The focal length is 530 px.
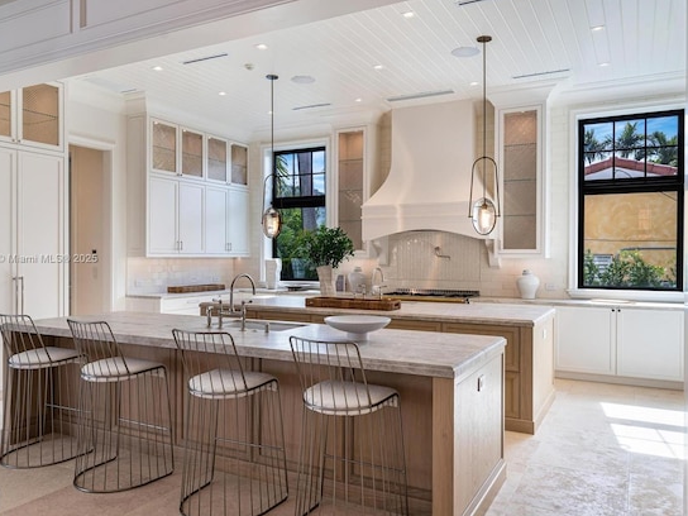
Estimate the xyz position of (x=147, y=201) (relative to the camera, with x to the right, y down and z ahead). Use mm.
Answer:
(-2312, -662, 6216)

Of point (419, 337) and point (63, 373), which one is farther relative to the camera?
point (63, 373)

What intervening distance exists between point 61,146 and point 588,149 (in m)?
5.63

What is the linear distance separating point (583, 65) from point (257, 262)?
200 inches

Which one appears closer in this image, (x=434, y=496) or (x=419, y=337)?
(x=434, y=496)

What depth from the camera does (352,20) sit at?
162 inches

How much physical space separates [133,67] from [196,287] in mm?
2878

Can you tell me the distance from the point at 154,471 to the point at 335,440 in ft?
3.94

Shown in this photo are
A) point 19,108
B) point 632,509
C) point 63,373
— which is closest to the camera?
point 632,509

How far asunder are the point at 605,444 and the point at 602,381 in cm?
190

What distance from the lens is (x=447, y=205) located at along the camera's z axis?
5951mm

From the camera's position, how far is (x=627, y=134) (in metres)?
5.88

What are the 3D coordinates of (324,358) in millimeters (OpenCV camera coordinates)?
(-99, 506, 2662)

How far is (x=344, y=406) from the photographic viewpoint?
2344 millimetres

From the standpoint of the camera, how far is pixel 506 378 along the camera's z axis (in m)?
4.10

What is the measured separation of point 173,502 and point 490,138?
5.05m

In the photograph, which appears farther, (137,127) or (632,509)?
(137,127)

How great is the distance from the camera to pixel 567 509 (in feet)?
9.27

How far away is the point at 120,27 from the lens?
325 centimetres

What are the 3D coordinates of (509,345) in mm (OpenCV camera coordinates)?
(1262, 672, 4058)

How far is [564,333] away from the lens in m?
5.62

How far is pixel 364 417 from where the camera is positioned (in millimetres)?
2792

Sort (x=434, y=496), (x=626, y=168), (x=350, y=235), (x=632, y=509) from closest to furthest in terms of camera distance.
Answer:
(x=434, y=496), (x=632, y=509), (x=626, y=168), (x=350, y=235)
